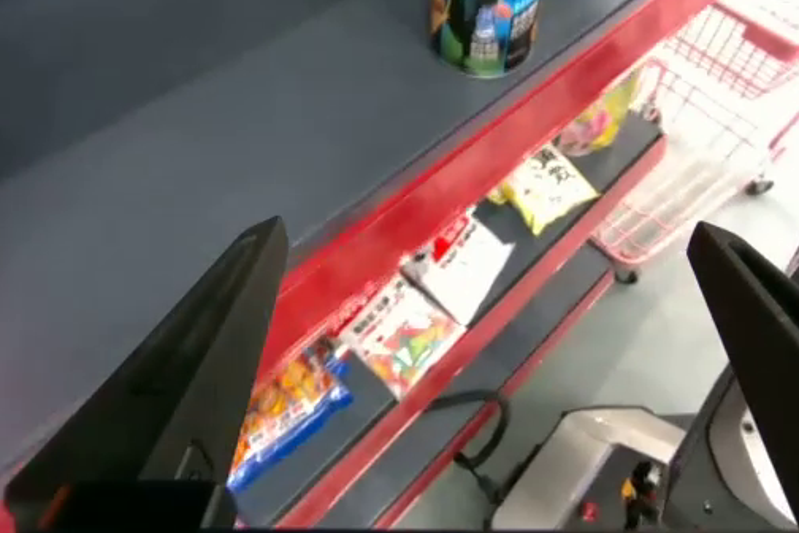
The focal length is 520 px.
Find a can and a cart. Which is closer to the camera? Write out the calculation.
Can: at (482, 7), depth ≈ 29.6 cm
Cart: at (736, 76), depth ≈ 79.8 cm
Depths: 29.6 < 79.8
Answer: can
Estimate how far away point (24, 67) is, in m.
0.310
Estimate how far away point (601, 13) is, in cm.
35.9
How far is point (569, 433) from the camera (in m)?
0.920
